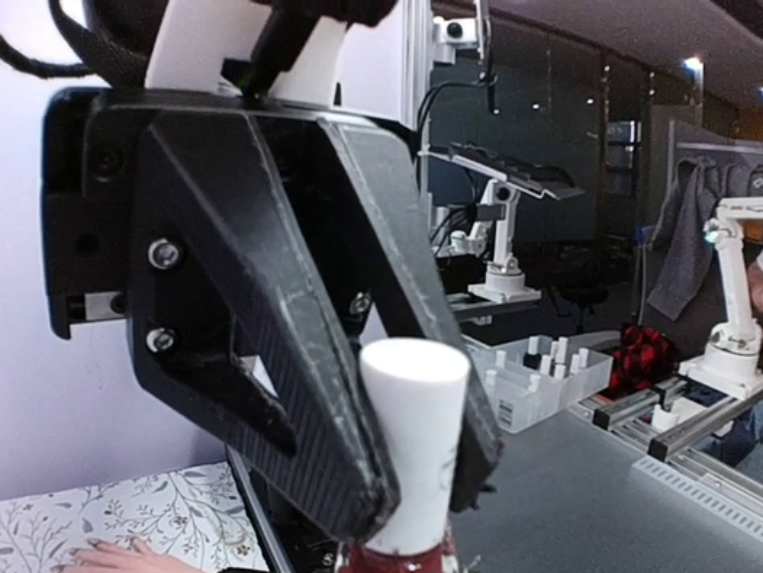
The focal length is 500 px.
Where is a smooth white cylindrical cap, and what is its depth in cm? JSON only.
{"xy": [414, 376], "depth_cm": 6.5}
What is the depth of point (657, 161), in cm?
396.8
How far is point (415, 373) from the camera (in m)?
0.066
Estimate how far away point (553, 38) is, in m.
3.422
